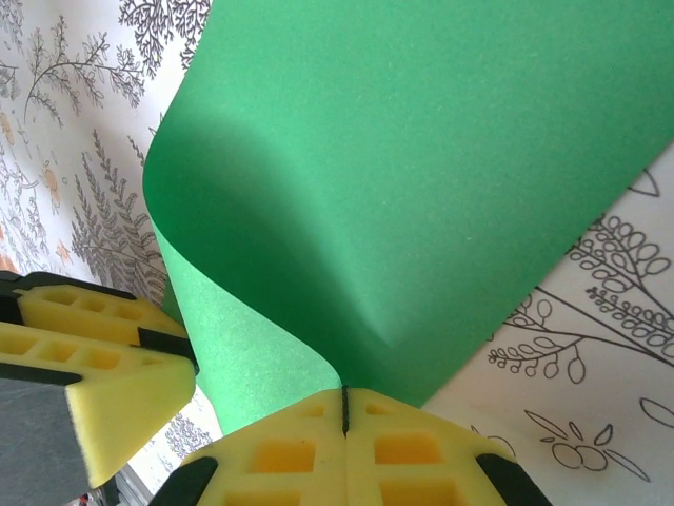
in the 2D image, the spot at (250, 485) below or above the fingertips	below
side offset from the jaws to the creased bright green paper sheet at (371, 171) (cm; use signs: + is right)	+0.5
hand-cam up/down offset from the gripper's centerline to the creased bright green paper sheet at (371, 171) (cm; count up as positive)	+5.2
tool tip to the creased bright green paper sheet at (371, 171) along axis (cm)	1.2
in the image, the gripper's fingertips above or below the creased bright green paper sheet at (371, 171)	below
